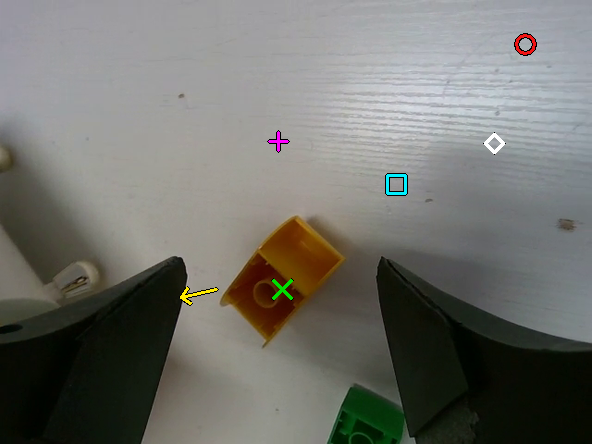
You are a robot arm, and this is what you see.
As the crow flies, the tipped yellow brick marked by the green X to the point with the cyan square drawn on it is 2.9 inches.
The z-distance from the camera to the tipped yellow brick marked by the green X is 6.5 inches.
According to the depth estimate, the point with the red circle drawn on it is 5.7 inches from the camera.
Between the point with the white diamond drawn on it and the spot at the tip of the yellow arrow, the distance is 5.8 inches.
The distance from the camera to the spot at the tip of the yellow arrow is 5.8 inches.
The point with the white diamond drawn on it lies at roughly 6.1 inches from the camera.
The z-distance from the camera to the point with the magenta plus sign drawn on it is 7.7 inches.
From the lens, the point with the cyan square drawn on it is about 6.9 inches away.
